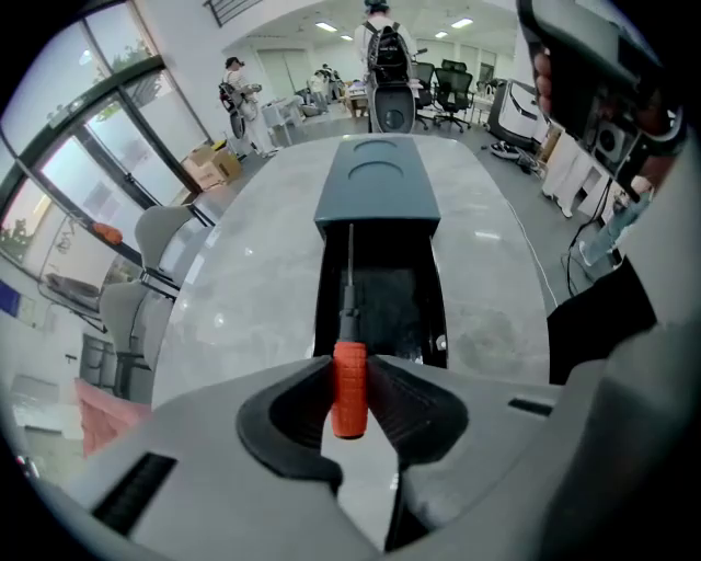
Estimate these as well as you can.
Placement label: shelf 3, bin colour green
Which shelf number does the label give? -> Shelf 3
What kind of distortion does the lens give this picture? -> Fisheye, with dark rounded corners
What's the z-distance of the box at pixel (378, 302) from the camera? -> From where the picture was taken, the box at pixel (378, 302) is about 19.5 cm away.
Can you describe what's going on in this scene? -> A gripper is holding a tool with a red handle above an open dark container on a pale, shiny table. Around it is a bright indoor space with large glass doors, chairs and cardboard boxes. People wearing backpack-like gear stand in the background.
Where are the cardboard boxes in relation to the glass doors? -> The cardboard boxes are on the floor next to the glass doors.
